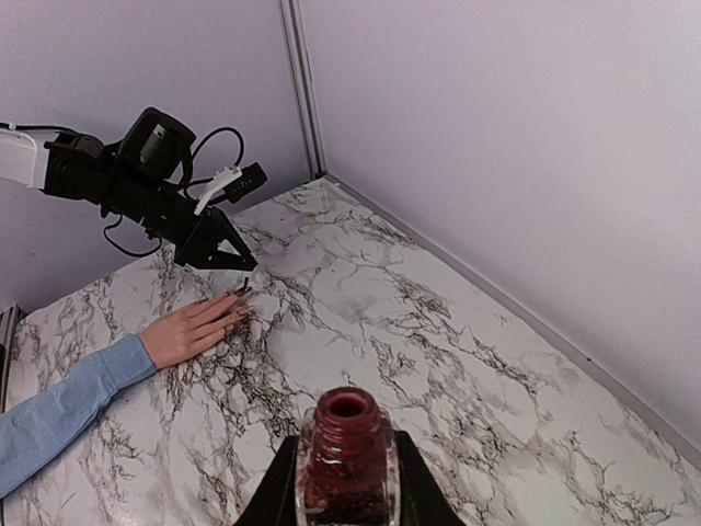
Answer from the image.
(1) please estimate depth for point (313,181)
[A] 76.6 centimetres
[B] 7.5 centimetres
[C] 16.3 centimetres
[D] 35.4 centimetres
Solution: [A]
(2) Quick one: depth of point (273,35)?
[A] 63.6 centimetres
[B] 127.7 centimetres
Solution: [A]
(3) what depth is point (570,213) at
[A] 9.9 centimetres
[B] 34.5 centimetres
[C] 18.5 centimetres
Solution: [B]
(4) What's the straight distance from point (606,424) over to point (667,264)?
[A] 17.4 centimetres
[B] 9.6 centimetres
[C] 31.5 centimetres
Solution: [A]
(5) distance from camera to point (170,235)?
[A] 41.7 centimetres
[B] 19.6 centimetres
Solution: [A]
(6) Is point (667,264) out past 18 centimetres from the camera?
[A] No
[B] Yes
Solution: [B]
